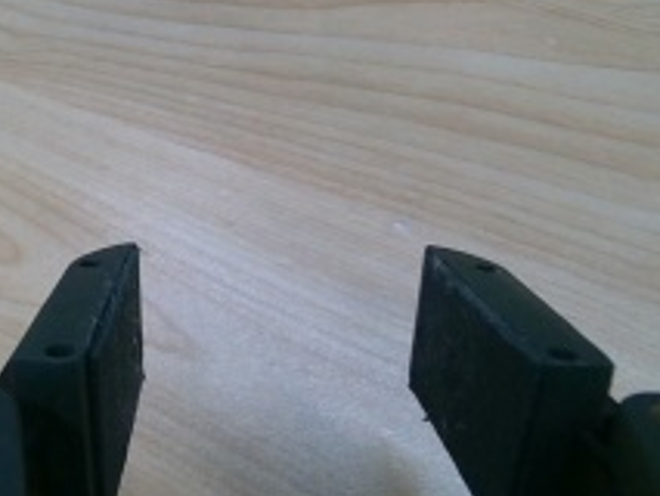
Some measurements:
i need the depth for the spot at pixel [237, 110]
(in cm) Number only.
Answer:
17.6
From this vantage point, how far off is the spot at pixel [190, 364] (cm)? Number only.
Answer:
13.1
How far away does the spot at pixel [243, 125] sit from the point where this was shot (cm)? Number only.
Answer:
17.2
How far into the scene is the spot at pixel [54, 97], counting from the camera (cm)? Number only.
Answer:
17.9
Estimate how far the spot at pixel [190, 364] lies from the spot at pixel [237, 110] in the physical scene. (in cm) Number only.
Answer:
7.5
